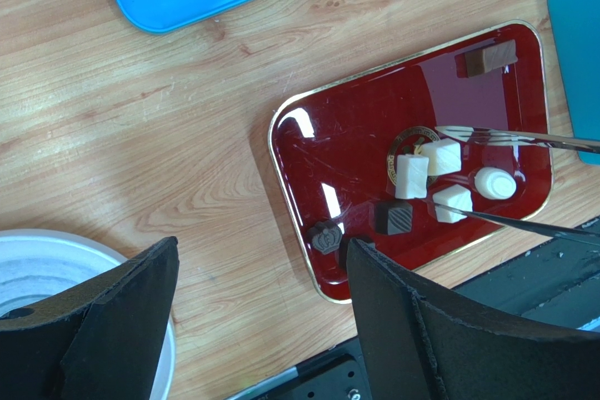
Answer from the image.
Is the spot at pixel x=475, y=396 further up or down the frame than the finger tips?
Down.
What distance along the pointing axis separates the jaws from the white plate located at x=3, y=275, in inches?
1.2in.
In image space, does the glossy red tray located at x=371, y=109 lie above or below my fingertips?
Above.
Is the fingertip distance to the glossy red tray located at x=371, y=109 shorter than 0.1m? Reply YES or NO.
NO.
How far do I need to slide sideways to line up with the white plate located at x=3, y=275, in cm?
Left: 16.9cm.
